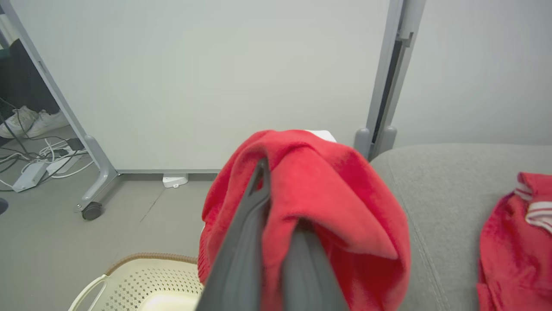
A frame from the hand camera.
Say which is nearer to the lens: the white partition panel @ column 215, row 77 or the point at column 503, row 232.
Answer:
the point at column 503, row 232
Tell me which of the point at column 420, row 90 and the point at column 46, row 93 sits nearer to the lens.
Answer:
the point at column 420, row 90
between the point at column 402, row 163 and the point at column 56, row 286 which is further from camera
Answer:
the point at column 56, row 286
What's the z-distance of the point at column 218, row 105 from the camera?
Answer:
24.7 inches
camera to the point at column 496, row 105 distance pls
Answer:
22.0 inches
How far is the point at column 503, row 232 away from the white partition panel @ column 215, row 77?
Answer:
24.5 inches
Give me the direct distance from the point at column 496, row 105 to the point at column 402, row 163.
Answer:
19.0 inches
